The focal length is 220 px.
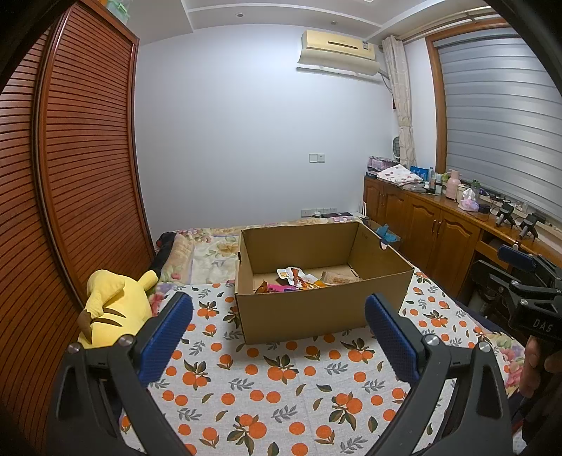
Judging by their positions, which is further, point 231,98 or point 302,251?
point 231,98

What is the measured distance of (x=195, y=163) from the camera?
6.367 ft

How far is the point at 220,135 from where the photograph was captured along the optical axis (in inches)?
74.15

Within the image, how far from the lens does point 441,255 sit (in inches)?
50.43

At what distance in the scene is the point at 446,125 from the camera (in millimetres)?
1372

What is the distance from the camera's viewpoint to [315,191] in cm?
228.5

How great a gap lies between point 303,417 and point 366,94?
2661 mm

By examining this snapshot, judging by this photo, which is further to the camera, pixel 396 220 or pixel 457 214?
pixel 396 220

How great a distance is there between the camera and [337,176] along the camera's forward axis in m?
2.257

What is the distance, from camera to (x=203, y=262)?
110.1cm

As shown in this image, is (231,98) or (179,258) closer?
(179,258)

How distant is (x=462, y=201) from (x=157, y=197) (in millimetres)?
2723

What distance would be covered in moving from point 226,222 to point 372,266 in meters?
1.954

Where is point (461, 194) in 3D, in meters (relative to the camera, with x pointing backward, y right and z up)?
(-1.191, 1.382, 0.294)

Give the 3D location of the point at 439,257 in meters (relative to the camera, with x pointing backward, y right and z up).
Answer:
(-1.299, 1.208, -0.188)

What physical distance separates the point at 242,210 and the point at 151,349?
2.206 meters

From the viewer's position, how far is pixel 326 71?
5.800 feet

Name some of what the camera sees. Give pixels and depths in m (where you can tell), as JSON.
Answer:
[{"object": "snack packets", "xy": [302, 279], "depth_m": 0.485}, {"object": "yellow plush toy", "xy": [112, 305], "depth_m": 0.469}, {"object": "tan packet", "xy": [339, 278]}, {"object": "open cardboard box", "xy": [316, 312], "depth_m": 0.323}]
